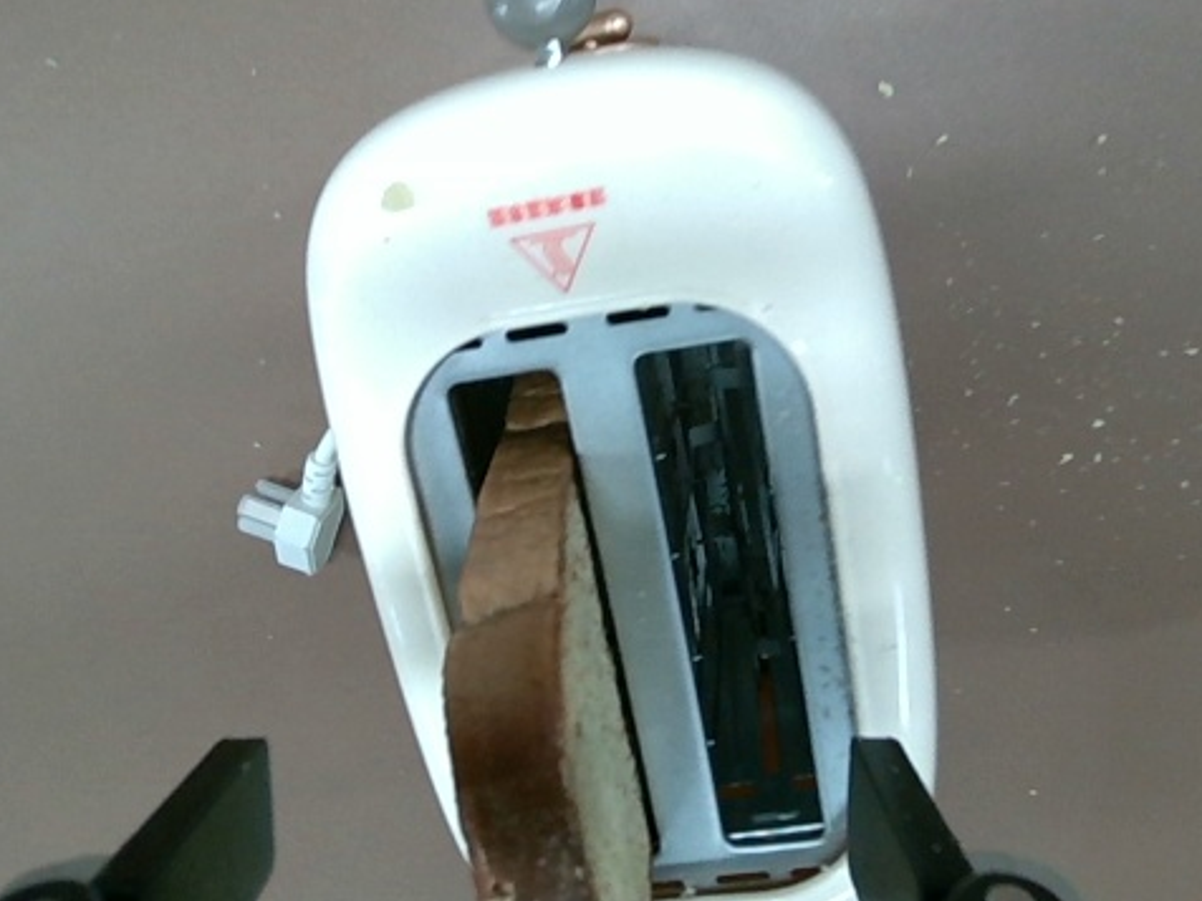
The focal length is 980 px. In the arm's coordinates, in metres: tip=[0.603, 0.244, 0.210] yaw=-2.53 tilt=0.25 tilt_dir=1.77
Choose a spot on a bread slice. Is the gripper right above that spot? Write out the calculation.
Bread slice: at (546, 776)
Where the gripper would land: (563, 759)
Error right in the picture ≈ -0.002 m
Error up in the picture ≈ 0.003 m
Picture right, in the arm's axes = (cos(yaw), sin(yaw)) = (cos(-2.53), sin(-2.53)) = (-0.819, -0.574)
Picture up, in the arm's axes = (-sin(yaw), cos(yaw)) = (0.574, -0.819)
Move = error right × picture right + error up × picture up = -0.002 × (-0.819, -0.574) + 0.003 × (0.574, -0.819) = (0.003, -0.001) m
Target = tip + move = (0.603, 0.244) + (0.003, -0.001) = (0.606, 0.243) m
Distance to move = √(0.003² + (-0.001)²) = 0.003 m
Lined up (within 0.02 m)? 0.003 < 0.02, so yes
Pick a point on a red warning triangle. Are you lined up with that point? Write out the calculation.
Red warning triangle: at (556, 251)
Where the gripper would land: (563, 759)
Error right in the picture ≈ -0.008 m
Error up in the picture ≈ 0.075 m
Picture right, in the arm's axes = (cos(yaw), sin(yaw)) = (cos(-2.53), sin(-2.53)) = (-0.819, -0.574)
Picture up, in the arm's axes = (-sin(yaw), cos(yaw)) = (0.574, -0.819)
Move = error right × picture right + error up × picture up = -0.008 × (-0.819, -0.574) + 0.075 × (0.574, -0.819) = (0.050, -0.057) m
Target = tip + move = (0.603, 0.244) + (0.050, -0.057) = (0.653, 0.187) m
Distance to move = √(0.050² + (-0.057)²) = 0.076 m
Lined up (within 0.02 m)? 0.076 ≥ 0.02, so no
